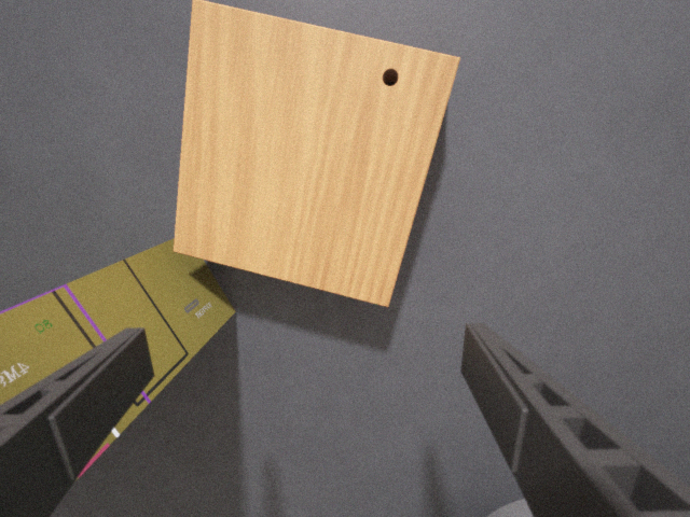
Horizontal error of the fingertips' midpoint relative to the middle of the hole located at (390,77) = 78mm
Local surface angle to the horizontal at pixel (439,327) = 0°
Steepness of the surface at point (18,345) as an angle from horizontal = 90°
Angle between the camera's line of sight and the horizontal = 71°
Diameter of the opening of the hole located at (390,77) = 6mm
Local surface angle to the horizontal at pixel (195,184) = 0°
